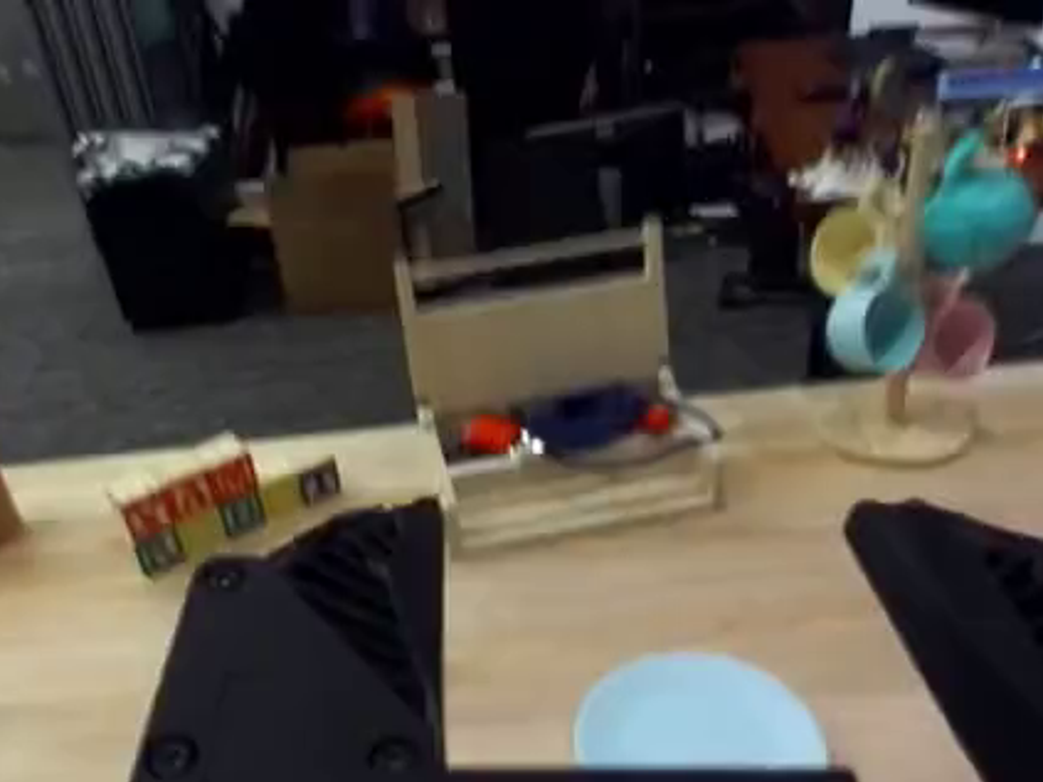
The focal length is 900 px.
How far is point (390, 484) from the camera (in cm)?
65.6
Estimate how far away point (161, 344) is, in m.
3.200
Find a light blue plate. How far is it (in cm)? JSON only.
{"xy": [689, 711], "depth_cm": 44.5}
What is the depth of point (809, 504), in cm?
58.1
